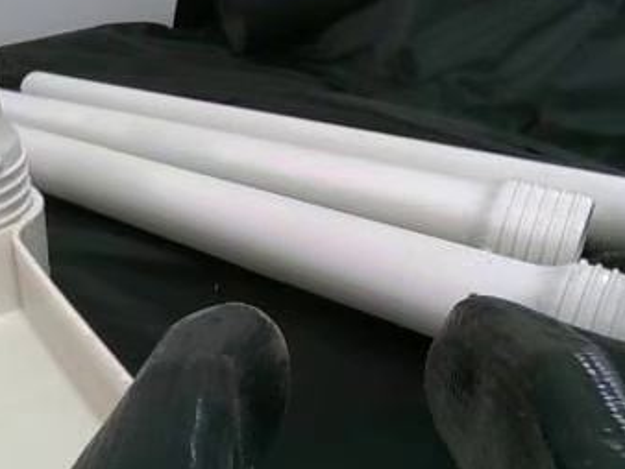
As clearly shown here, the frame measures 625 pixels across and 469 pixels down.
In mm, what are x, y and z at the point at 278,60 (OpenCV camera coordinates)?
(-24, -123, 539)

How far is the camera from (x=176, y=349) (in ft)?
0.262

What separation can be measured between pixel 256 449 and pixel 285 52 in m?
0.495

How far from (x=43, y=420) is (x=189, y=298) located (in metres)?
0.085

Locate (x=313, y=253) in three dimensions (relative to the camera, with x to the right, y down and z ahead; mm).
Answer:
(0, 7, 274)

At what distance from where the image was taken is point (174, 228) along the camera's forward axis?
12.09 inches

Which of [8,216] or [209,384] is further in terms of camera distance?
[8,216]

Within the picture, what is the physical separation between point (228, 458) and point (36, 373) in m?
0.170

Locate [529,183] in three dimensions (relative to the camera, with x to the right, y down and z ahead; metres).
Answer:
(0.083, -0.019, 0.292)

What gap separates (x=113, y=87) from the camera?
1.340ft

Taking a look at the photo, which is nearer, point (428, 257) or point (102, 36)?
point (428, 257)

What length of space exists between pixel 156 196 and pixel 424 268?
0.121 meters

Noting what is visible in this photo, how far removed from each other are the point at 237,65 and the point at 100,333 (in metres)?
0.312

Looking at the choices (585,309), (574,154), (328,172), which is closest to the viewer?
(585,309)

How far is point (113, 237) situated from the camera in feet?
1.040

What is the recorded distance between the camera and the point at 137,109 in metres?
0.388

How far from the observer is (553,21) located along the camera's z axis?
0.516 m

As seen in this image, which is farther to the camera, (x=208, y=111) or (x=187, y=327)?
(x=208, y=111)

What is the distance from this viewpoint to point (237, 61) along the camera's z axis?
1.732 feet

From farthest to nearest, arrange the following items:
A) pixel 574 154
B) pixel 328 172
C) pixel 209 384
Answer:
pixel 574 154, pixel 328 172, pixel 209 384

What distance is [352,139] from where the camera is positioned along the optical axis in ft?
1.114

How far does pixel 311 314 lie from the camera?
269 millimetres

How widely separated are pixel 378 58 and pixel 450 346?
0.468 m
